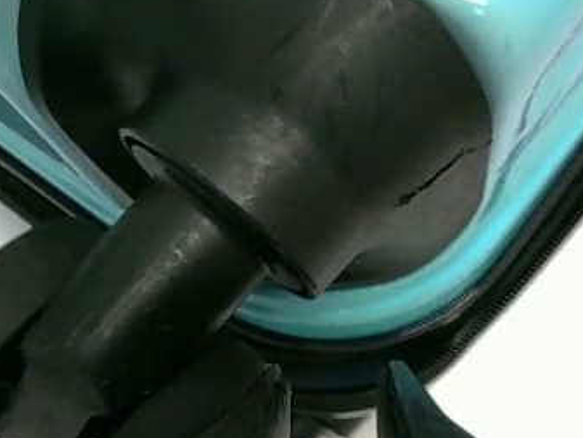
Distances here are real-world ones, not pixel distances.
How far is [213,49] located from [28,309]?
5.4cm

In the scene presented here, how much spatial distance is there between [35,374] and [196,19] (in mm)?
63

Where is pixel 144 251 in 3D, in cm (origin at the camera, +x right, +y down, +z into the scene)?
(-2.4, 0.6, 11.3)

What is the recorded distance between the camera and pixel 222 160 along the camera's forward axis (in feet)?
0.355

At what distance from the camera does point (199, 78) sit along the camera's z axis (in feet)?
0.374

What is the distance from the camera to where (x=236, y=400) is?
4.74 inches

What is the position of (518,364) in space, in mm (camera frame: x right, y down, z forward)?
(101, 65, 296)

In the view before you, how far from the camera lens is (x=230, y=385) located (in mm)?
122

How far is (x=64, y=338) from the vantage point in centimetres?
10.8

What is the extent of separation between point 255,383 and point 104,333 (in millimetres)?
33

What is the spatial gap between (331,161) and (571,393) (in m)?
0.229

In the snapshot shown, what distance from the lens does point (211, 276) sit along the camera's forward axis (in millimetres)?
115

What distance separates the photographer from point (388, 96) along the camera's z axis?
0.111 metres

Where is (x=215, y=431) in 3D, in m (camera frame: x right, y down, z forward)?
(-0.012, 0.034, 0.106)

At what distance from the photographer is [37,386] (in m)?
0.114

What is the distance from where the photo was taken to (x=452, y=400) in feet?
0.964

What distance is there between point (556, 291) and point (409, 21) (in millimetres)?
232
